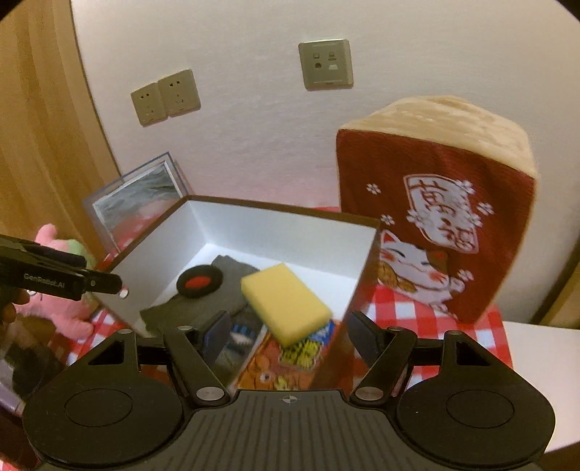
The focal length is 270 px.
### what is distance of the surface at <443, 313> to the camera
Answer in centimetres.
32.5 centimetres

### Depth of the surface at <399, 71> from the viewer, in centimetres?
35.9 centimetres

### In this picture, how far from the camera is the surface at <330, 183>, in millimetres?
541 millimetres

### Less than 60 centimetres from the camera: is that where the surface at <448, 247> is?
Yes

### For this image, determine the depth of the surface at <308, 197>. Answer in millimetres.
573 millimetres

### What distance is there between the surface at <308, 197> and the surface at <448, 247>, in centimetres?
35.4 centimetres

